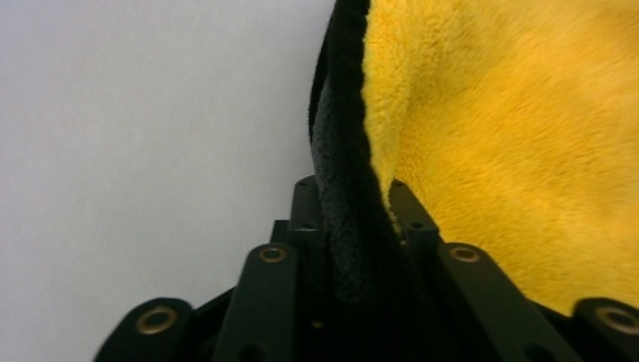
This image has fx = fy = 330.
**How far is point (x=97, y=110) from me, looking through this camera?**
5.9 inches

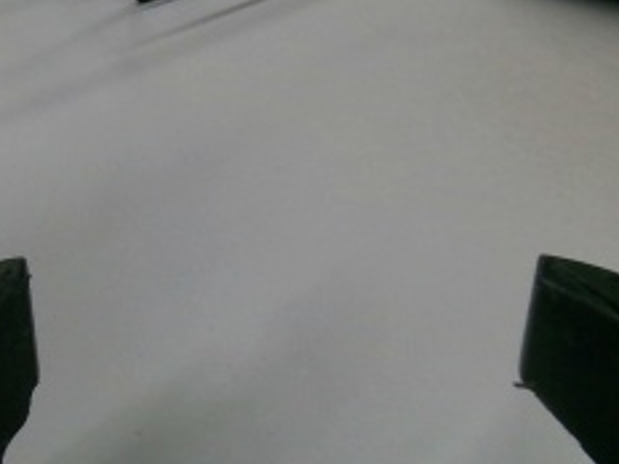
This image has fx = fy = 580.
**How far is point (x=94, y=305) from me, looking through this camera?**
5.9 inches

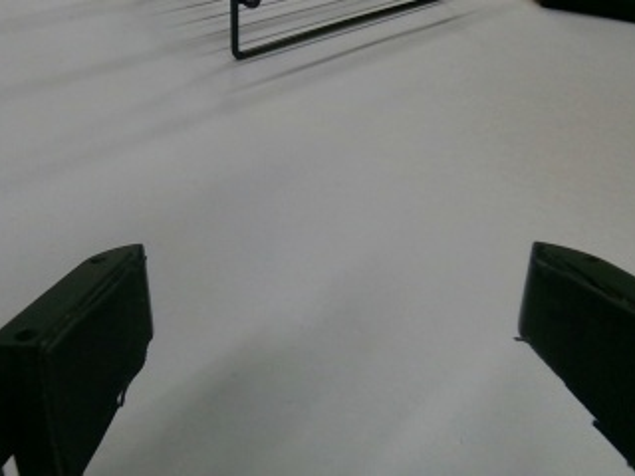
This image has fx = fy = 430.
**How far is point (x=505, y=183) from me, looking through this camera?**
8.5 inches

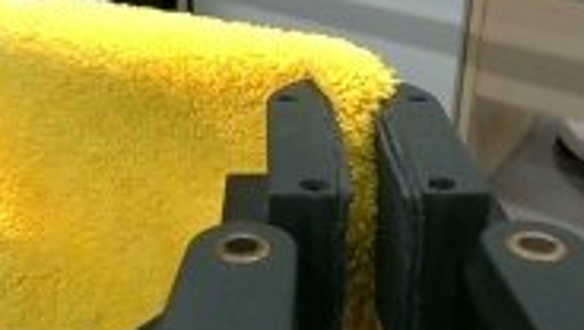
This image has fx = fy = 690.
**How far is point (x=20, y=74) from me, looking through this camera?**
6.5 inches

